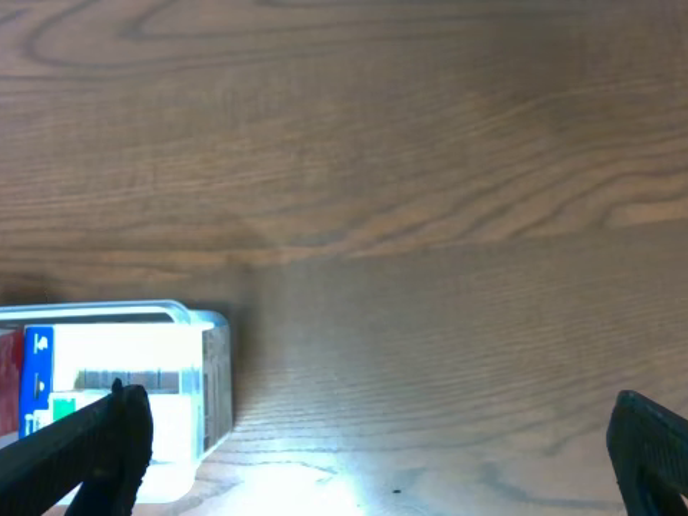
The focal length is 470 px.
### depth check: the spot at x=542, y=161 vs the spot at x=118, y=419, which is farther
The spot at x=542, y=161.

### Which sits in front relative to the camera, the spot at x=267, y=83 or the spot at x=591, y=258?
The spot at x=591, y=258.

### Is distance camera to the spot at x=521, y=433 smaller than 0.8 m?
Yes.

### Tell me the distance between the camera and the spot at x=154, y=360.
0.390 m.

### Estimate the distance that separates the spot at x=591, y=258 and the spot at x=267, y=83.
0.324 m.

